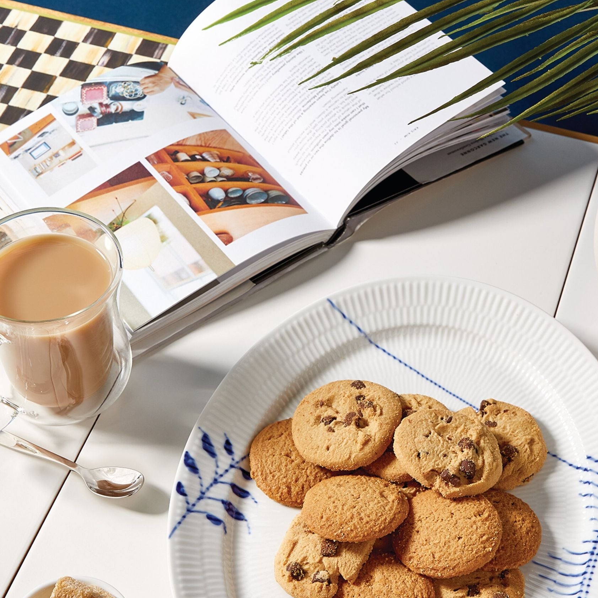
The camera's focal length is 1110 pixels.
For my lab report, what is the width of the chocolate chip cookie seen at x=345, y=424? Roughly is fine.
64 millimetres.

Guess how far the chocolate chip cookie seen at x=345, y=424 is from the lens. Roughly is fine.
625 millimetres.

